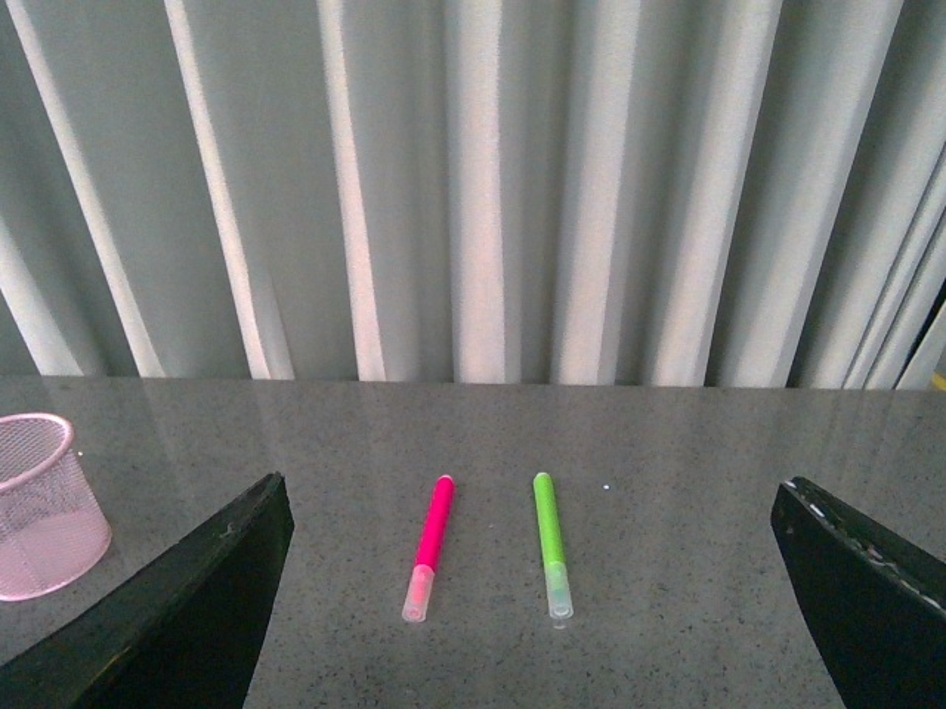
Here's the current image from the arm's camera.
Should a person facing the camera turn right to look at the pink cup?
yes

Which side of centre, right or left, is the only one the pink cup is present in?
left

